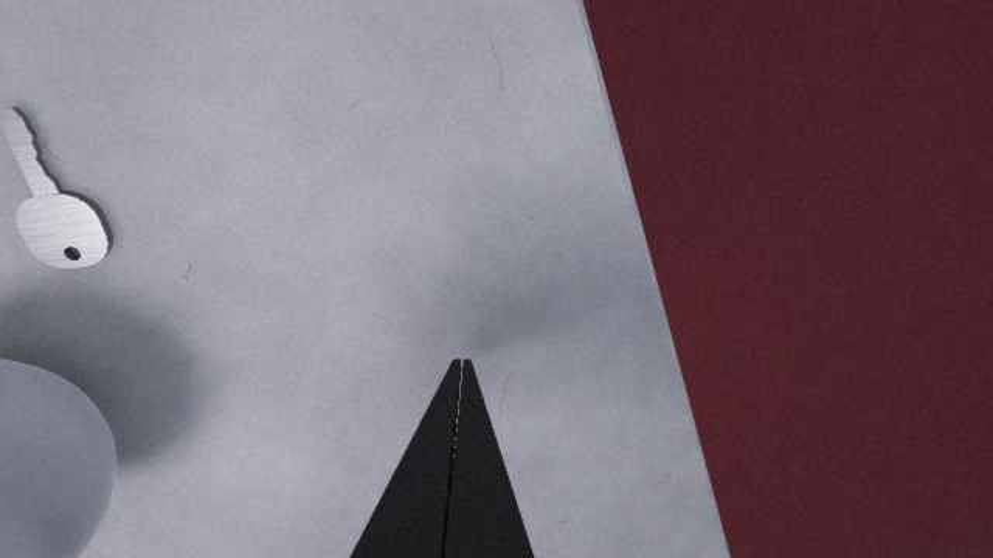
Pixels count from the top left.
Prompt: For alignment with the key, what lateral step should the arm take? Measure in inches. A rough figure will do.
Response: left 4

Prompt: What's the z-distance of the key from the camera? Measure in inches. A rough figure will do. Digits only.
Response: 6

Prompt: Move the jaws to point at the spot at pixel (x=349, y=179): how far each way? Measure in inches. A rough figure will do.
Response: left 1 / up 2

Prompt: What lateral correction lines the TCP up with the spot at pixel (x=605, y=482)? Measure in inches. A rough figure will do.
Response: right 2

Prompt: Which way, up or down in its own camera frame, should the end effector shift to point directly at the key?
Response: up

